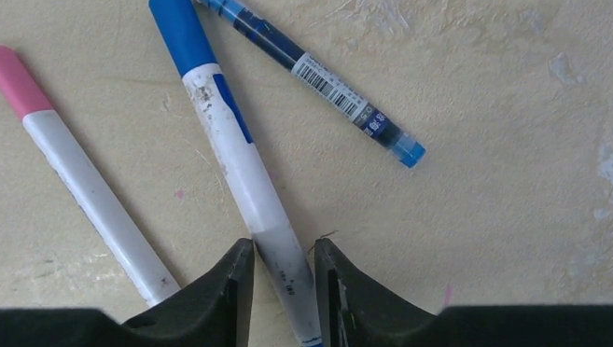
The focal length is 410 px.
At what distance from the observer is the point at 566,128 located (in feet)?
0.526

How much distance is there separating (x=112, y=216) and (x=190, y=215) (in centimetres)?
2.8

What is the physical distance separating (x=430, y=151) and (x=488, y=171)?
0.024m

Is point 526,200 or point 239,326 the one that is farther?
point 526,200

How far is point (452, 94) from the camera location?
159mm

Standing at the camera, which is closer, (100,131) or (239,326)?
(239,326)

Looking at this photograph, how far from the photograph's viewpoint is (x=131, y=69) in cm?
15.4

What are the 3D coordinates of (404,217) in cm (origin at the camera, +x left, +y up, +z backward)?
(-3.7, -1.7, -15.7)

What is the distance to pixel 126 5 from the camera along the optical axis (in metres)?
0.154

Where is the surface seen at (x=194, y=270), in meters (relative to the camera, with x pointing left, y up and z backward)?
(0.043, -0.038, -0.154)

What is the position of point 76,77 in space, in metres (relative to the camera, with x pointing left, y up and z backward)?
(0.089, 0.037, -0.153)

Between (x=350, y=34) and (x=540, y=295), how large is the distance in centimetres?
12.5

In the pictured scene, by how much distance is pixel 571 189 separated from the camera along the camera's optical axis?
0.160 m

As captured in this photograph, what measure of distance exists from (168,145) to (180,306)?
87 mm

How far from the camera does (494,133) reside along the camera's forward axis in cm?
15.9

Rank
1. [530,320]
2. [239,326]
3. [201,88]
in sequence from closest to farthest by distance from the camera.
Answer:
[530,320] < [239,326] < [201,88]

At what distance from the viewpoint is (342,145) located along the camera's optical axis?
157mm

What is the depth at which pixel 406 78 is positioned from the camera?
0.519ft

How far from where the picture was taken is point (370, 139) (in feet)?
0.516

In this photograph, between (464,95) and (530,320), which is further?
(464,95)

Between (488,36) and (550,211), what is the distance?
72 millimetres

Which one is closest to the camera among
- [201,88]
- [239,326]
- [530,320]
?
[530,320]
